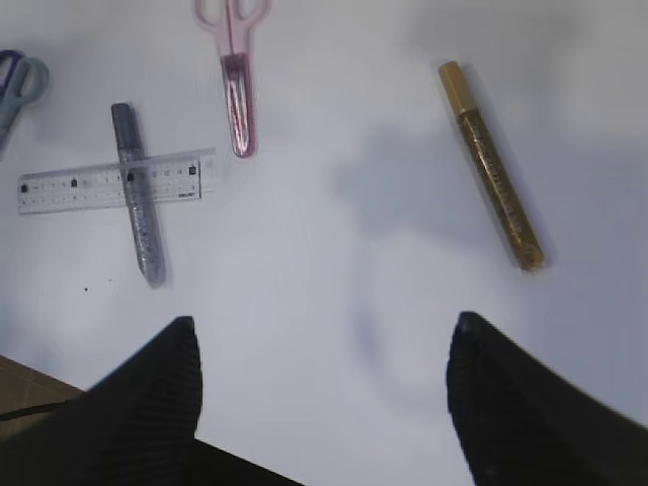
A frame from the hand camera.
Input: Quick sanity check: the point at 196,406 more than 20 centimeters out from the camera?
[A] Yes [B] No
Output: B
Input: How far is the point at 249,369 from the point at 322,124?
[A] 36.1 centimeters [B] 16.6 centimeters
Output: B
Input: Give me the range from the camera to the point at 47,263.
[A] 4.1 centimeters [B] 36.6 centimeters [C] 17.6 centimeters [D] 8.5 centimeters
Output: B
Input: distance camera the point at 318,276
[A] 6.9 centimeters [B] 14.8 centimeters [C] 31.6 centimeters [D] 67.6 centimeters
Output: C
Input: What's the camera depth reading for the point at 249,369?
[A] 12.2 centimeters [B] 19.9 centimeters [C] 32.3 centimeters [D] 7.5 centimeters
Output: C
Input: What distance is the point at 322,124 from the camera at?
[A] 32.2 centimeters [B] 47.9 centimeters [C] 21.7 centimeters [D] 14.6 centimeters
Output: A
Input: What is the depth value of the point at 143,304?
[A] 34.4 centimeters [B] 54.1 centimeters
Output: A
